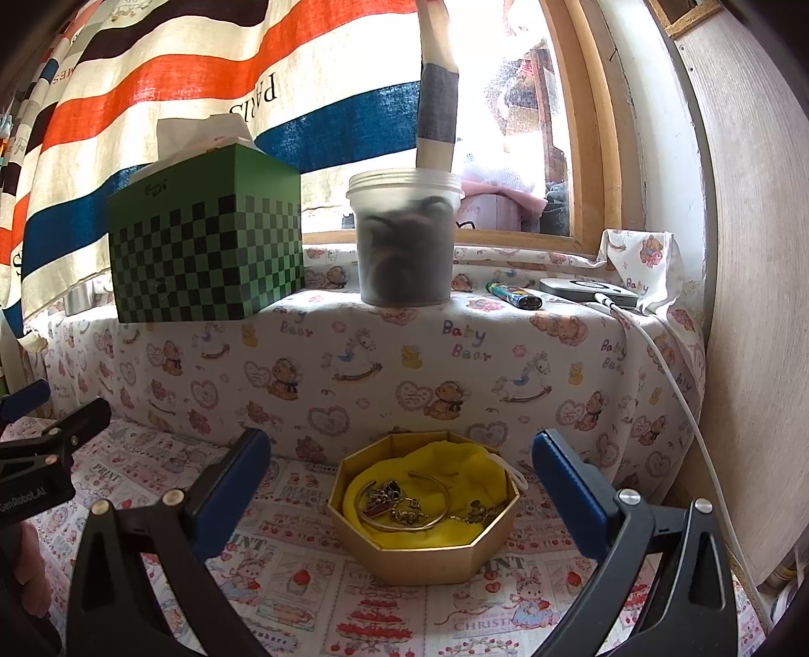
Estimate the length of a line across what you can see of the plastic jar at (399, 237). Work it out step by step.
Actual size ≈ 7.6 cm
Opposite edges: (356, 239), (454, 235)
Size in the image = sqrt((454 - 356)^2 + (239 - 235)^2) = 98 px
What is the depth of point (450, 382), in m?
0.225
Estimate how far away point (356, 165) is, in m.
0.251
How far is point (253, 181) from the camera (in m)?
0.192
